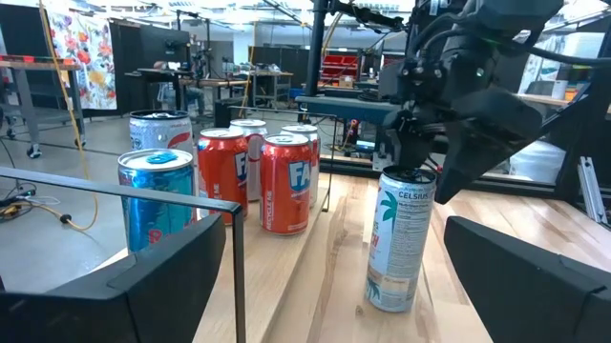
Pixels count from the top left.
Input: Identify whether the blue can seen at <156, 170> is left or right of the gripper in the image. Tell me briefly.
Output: The answer is left.
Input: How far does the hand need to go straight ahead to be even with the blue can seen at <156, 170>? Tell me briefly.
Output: Approx. 10.9 cm.
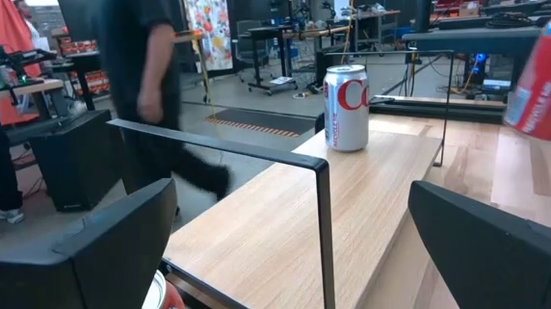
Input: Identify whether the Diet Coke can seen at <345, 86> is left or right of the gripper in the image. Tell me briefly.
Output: The answer is right.
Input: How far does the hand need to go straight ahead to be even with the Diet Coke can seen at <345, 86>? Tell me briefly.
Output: Approx. 34.1 cm.
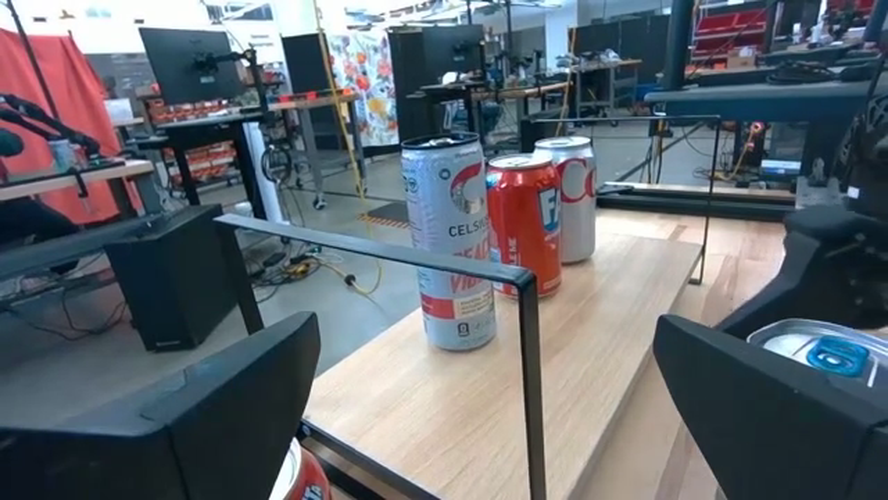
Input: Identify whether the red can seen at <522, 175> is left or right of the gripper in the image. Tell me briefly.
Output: The answer is right.
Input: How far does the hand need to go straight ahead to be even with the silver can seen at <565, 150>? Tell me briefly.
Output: Approx. 34.6 cm.
